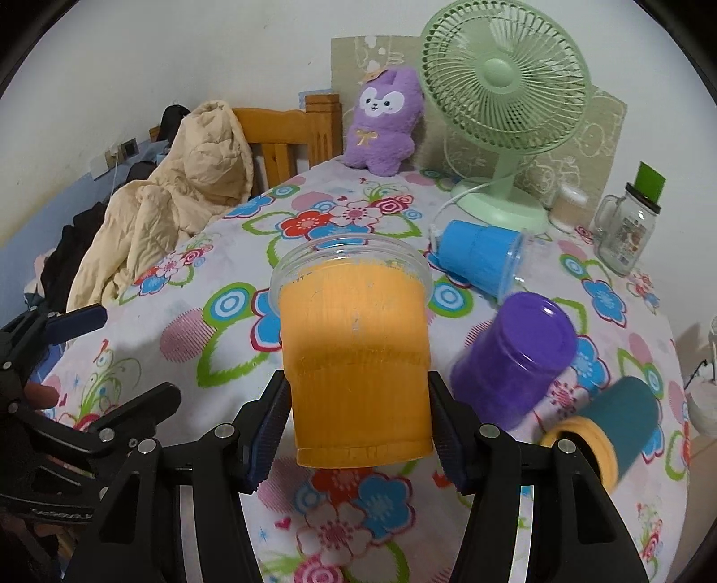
[request] Does nudging the orange cup at column 356, row 354 on its left side, as the camera sees it, move it farther or closer, relative to the green fan?
[reply] Closer
[request] If a scanner read this picture from top to bottom, which of the green fan or the purple cup at column 515, row 358 would get scanned first?
[reply] The green fan
[request] Sorting by position in the frame with the lowest in the image listed first, which of the purple cup at column 515, row 358 or the blue cup at column 482, row 258 comes first?
[reply] The purple cup
[request] If this picture were rotated 180 degrees, would the purple cup at column 515, row 358 end up to the left or right of the orange cup at column 356, row 354?
[reply] Left
[request] Suppose a cable pulls the green fan and the orange cup at column 356, row 354 toward the lens at the same speed. Does the green fan arrive first?
[reply] No
[request] Ignoring the half of the frame that the blue cup at column 482, row 258 is missing from, which half remains to look at, left or right?
[reply] Right
